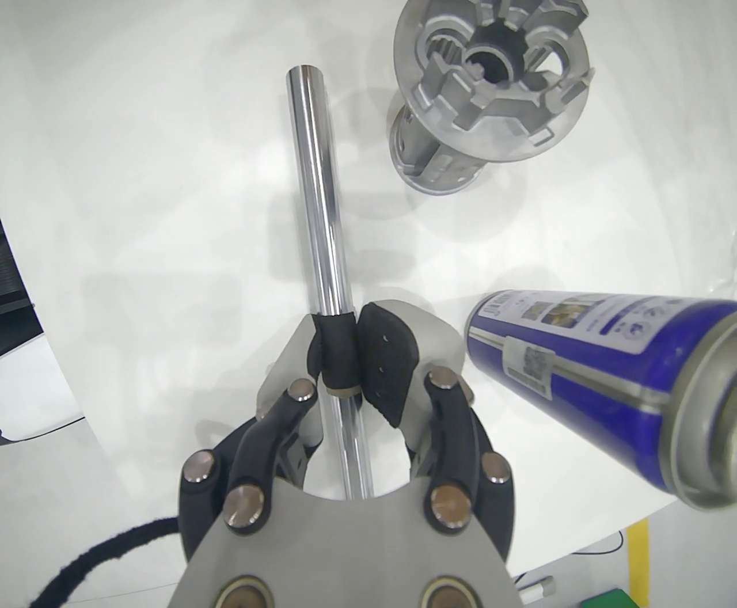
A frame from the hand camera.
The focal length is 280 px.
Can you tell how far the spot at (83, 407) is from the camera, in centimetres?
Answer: About 13.8 cm.
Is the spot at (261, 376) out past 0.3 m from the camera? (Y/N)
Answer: N
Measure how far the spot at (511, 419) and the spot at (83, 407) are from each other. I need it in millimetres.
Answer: Approximately 219 mm.
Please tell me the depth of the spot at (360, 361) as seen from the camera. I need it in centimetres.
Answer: It's roughly 12.0 cm from the lens.
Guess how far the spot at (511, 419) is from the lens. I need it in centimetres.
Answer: Depth: 13.8 cm.
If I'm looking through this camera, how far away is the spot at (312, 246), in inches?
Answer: I'd estimate 4.5 in.
